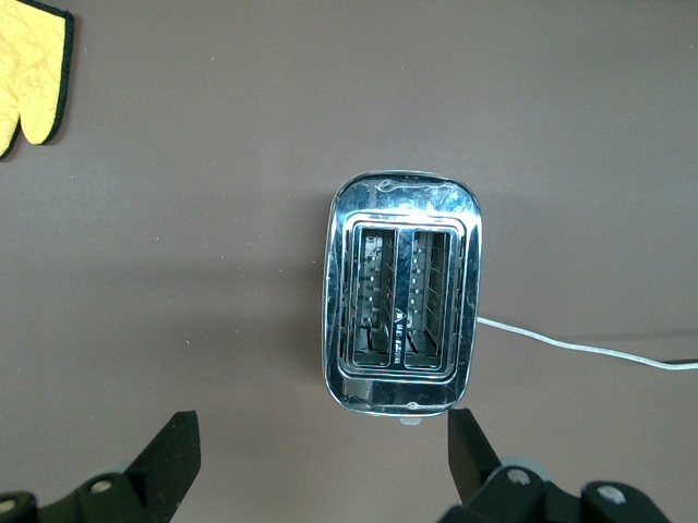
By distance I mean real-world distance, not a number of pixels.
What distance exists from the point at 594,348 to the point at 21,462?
868mm

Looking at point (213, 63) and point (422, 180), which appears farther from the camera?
point (213, 63)

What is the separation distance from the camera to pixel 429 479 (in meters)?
0.625

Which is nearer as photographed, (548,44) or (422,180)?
(422,180)

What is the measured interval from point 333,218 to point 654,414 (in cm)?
56.5

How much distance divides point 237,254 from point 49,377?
1.111 feet

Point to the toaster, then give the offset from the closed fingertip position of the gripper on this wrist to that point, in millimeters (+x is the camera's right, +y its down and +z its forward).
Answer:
(400, 293), offset (60, -29, 258)

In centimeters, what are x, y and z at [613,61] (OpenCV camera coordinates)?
(35.7, -27.5, 57.0)

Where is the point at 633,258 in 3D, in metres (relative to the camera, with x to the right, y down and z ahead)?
(0.398, -0.006, 0.592)

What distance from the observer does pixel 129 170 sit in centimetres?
59.3

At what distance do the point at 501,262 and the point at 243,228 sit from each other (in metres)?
0.367

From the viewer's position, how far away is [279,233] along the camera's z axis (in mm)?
598

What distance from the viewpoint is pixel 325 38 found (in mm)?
575

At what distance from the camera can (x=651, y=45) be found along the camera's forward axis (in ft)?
1.861

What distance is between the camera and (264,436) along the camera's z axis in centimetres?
62.3

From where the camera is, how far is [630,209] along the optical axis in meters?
0.586

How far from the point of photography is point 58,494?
0.633m

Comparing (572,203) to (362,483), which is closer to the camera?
(572,203)
